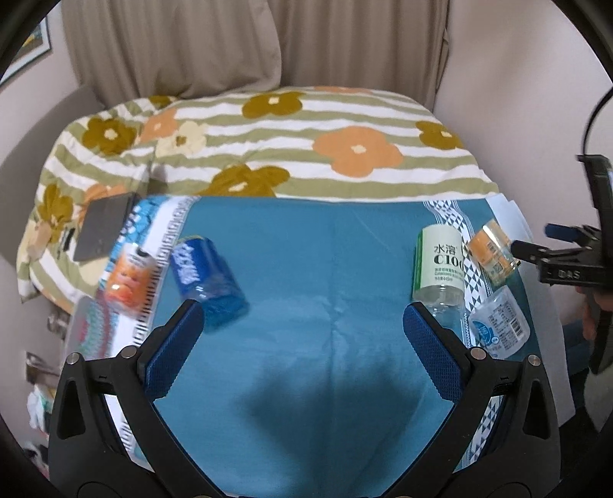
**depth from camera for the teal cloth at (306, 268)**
The teal cloth at (306, 268) sits about 0.285 m away.

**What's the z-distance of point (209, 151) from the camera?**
Point (209, 151) sits about 0.750 m away.

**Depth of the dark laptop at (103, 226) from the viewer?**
Close to 0.551 m.

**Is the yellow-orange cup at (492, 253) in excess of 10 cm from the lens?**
yes

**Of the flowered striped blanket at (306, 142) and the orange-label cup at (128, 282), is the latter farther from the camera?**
no

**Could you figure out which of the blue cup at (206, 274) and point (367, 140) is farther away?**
point (367, 140)

